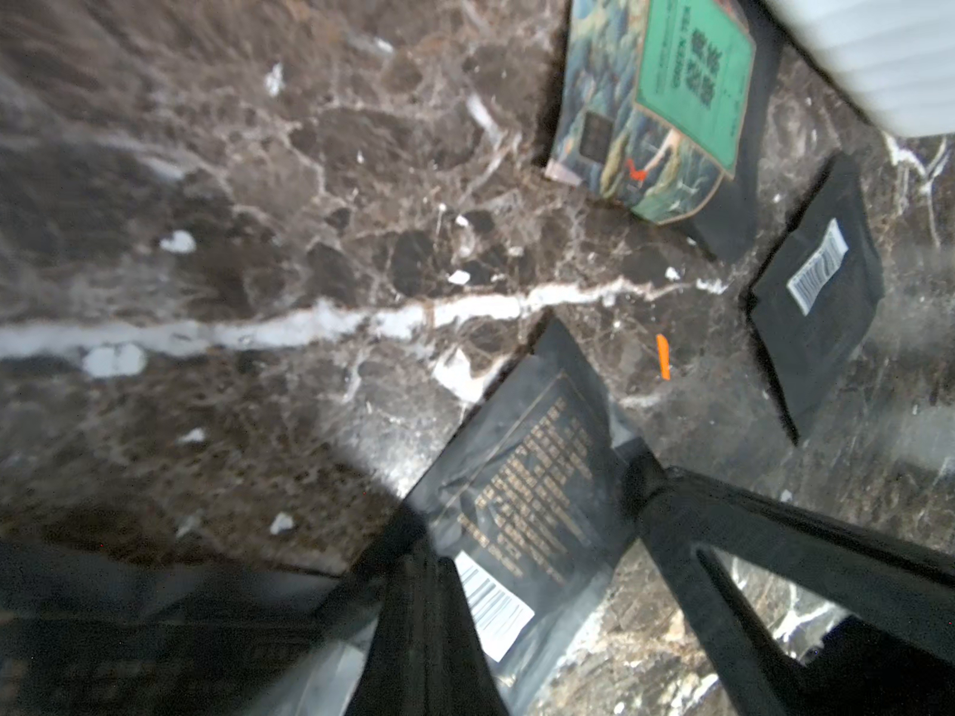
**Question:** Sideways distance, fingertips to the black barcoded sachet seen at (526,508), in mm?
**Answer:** Right by 25 millimetres.

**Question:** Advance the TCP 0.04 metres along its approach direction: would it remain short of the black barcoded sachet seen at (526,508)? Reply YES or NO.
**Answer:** NO.

